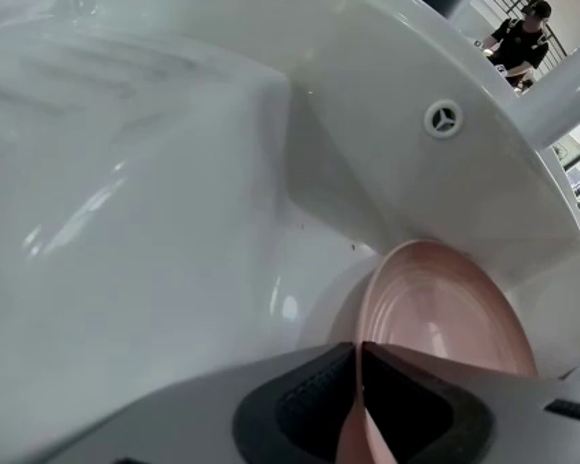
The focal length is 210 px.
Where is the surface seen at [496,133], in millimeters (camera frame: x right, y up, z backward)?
(140, 76, -93)

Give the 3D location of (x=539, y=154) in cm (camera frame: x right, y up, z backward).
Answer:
(19.8, 7.3, -8.7)

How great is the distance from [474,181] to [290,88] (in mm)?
153

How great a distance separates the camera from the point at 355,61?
0.096 metres

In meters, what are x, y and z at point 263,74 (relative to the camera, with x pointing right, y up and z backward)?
(-0.018, 0.079, -0.096)

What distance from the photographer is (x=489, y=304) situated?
0.448ft

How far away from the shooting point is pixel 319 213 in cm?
16.2

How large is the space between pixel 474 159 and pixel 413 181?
53 mm

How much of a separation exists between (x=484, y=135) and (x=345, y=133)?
10.2 centimetres

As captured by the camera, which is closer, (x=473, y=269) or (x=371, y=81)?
(x=371, y=81)

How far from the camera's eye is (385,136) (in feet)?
0.399

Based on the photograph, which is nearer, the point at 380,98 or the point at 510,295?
the point at 380,98

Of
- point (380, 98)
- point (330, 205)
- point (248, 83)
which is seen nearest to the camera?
point (248, 83)

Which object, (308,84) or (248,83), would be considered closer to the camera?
(248,83)

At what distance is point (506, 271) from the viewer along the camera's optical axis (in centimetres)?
17.0

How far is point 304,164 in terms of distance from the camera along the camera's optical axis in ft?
0.470

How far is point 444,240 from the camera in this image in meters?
0.166

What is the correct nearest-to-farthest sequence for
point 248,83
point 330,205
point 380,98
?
point 248,83 → point 380,98 → point 330,205

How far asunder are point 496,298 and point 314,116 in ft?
0.778

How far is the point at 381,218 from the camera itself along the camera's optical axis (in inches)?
6.47

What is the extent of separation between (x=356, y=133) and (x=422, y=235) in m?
0.116

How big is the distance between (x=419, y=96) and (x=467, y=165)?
0.219ft

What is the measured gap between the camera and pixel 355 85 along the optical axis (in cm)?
10.6
